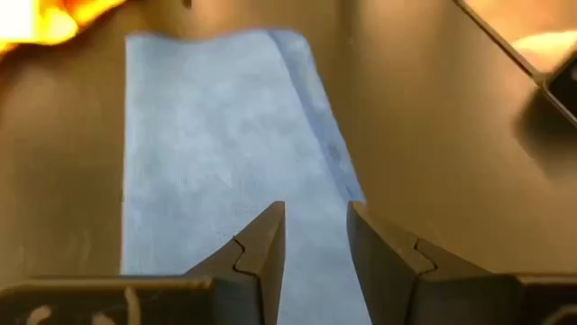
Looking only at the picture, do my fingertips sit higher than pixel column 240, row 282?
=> Yes.
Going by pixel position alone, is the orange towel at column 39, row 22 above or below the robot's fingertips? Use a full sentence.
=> In the picture, the orange towel at column 39, row 22 is above the robot's fingertips.
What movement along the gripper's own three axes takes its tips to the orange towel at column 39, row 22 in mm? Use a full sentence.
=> For the tool tip to get to the orange towel, move it 236 millimeters to the left, 88 millimeters up and 190 millimeters forward.
